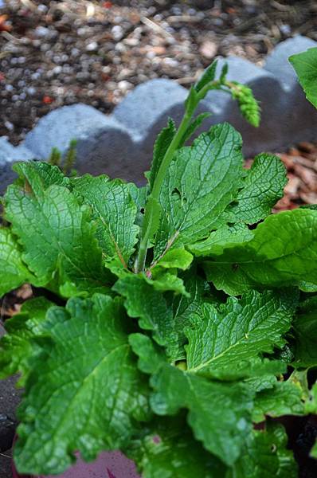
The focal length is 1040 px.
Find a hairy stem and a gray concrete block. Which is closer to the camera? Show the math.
Hairy stem: pixel (165, 168), depth: about 91.7 cm
Gray concrete block: pixel (90, 139), depth: about 138.3 cm
Compare the depths: 91.7 < 138.3
Answer: hairy stem
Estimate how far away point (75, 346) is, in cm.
88.5
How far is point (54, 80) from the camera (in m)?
1.567
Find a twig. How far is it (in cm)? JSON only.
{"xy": [155, 26], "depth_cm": 170.1}
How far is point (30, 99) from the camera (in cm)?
152.5
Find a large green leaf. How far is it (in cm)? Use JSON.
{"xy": [80, 388], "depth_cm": 86.7}
